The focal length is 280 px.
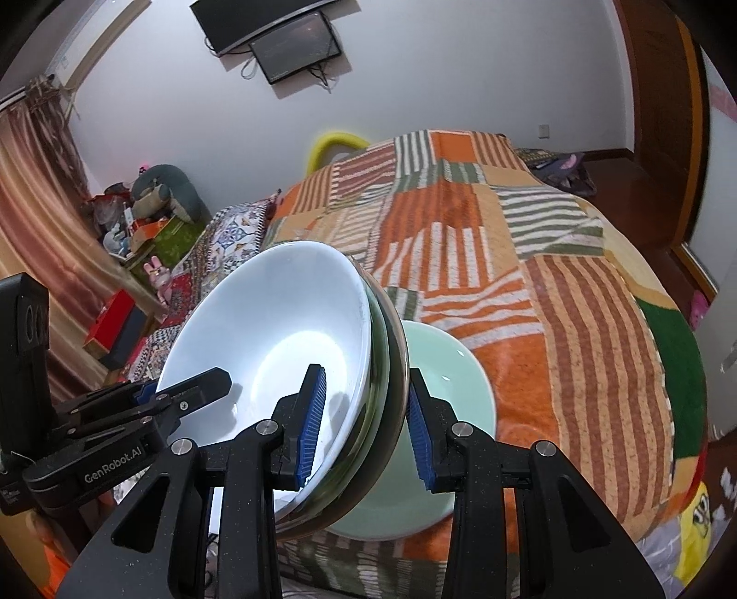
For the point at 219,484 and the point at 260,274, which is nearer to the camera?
the point at 219,484

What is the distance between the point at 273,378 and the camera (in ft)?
0.533

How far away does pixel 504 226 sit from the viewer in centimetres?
34.6

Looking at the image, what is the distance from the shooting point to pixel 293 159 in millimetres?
1446

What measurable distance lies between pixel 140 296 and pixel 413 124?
1.919 m

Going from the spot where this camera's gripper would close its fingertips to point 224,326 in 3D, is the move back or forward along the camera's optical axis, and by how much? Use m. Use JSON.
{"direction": "forward", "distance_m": 0.039}

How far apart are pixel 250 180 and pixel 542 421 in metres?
1.781

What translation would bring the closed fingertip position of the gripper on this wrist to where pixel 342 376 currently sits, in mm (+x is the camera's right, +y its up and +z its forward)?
(-10, 2, 11)

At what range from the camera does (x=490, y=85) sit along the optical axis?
1.090 meters

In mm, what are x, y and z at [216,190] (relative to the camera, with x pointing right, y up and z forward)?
(-910, 732, 1535)

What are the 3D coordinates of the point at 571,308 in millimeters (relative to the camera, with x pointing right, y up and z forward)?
(198, -2, 214)

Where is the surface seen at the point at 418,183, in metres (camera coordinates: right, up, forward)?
(0.118, 0.250, 0.535)

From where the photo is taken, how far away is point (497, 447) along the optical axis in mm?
66

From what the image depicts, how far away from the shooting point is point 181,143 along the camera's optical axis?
1269 mm

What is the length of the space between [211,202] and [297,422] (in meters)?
1.923

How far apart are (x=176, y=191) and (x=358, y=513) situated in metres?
1.833

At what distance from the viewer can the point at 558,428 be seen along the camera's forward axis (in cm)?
16.7

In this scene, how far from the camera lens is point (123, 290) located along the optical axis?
0.876 metres

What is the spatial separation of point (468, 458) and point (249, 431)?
0.203 feet

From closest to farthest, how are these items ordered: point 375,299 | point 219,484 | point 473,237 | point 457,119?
point 219,484, point 375,299, point 473,237, point 457,119

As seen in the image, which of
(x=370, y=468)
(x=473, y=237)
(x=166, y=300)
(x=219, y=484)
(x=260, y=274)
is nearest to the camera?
(x=219, y=484)

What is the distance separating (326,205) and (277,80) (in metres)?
0.971

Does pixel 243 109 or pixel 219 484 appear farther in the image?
pixel 243 109

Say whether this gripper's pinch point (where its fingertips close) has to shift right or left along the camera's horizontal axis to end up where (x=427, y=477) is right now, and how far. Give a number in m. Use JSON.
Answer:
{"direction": "right", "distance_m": 0.017}

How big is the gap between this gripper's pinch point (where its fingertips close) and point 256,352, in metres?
0.080

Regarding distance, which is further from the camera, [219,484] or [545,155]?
[545,155]

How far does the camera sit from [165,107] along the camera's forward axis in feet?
3.528
